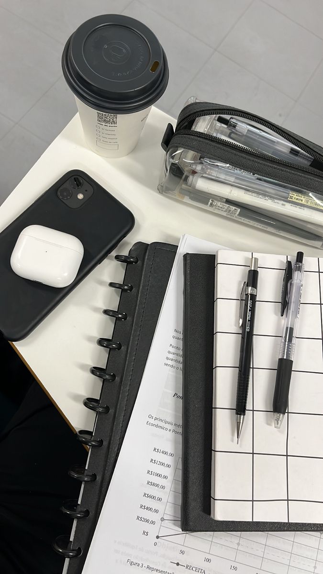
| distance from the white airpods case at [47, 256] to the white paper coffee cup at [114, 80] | 14.8 centimetres |
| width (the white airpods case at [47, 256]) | 5.5 centimetres |
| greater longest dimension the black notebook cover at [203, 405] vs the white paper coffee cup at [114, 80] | the black notebook cover |
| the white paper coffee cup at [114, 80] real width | 8.0 centimetres |
